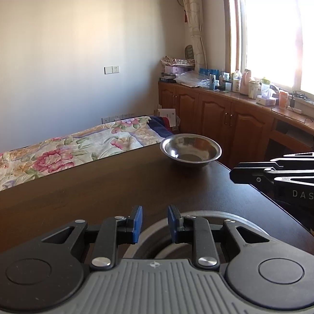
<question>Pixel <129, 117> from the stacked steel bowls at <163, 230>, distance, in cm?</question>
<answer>roughly 211.1 centimeters</answer>
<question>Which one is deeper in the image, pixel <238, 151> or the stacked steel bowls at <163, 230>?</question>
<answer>pixel <238, 151></answer>
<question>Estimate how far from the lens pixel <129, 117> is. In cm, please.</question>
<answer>roughly 218.2 centimeters</answer>
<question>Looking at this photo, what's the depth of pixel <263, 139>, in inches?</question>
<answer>roughly 43.4 inches</answer>
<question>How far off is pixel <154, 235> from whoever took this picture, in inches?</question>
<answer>roughly 6.8 inches</answer>
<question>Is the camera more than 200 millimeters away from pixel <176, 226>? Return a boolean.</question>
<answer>false</answer>
